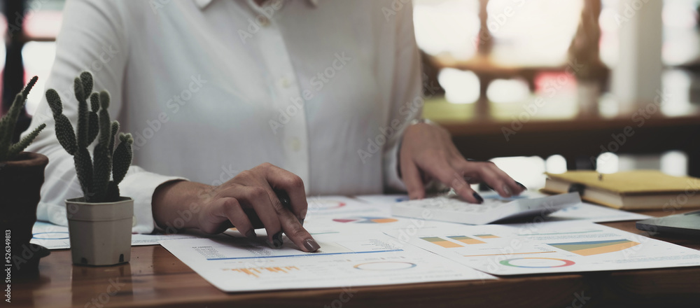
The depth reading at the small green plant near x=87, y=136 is 94.3 cm.
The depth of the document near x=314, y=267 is 93.0 cm.
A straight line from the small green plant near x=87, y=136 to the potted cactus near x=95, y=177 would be 4.1 cm long.
